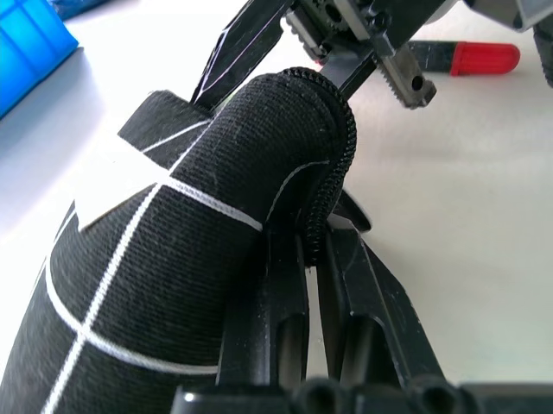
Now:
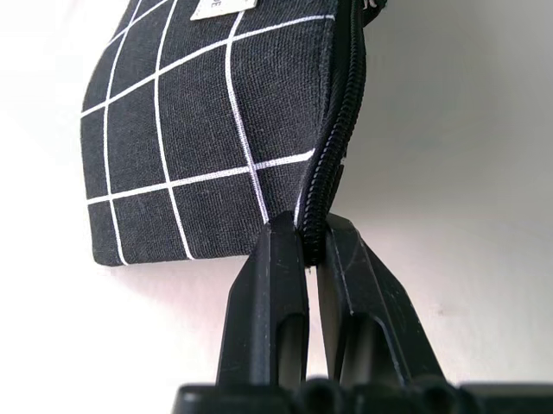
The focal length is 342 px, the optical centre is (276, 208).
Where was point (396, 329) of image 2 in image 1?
on the gripper
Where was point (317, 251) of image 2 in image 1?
on the gripper
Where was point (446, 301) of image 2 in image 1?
out of view
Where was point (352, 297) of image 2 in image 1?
on the gripper
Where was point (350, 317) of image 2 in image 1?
on the gripper
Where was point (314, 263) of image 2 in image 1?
on the gripper
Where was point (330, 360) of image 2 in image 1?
on the gripper
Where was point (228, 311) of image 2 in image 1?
on the gripper
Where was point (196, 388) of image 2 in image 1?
on the gripper
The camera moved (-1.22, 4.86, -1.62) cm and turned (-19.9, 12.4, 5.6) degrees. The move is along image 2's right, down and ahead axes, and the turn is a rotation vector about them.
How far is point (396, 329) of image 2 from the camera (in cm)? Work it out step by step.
In image 1: it moves with the camera, so can't triangulate
Depth by eye ≈ 6.0 cm
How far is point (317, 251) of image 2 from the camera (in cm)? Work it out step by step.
In image 1: it moves with the camera, so can't triangulate
Depth by eye ≈ 8.3 cm
